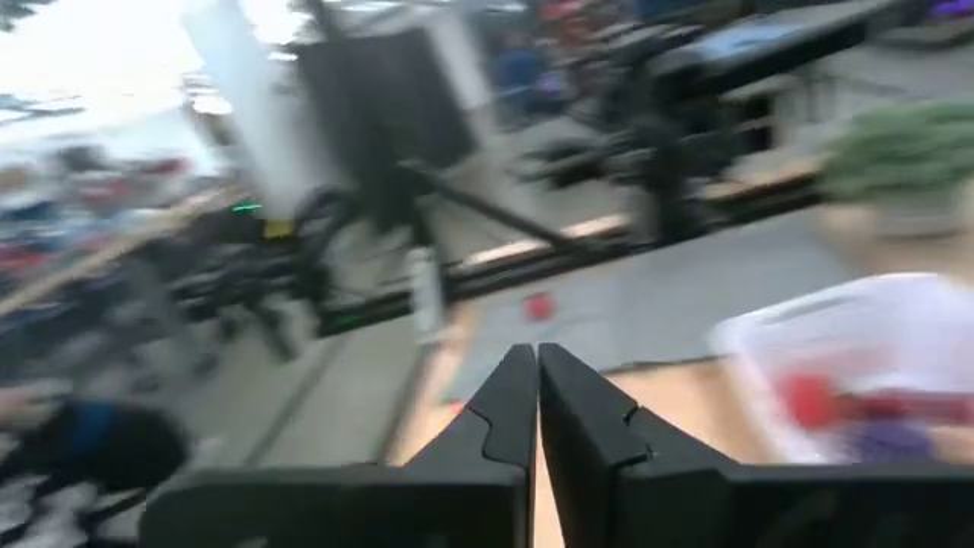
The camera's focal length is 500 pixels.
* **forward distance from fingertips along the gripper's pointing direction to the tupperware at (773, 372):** 0.242 meters
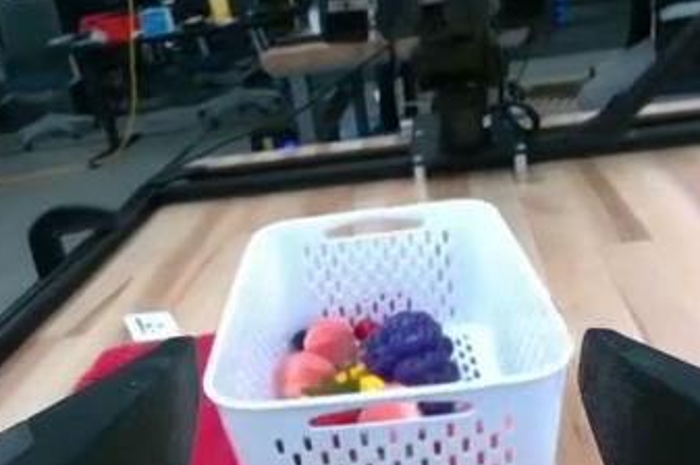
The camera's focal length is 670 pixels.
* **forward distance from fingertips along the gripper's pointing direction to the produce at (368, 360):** 0.240 meters
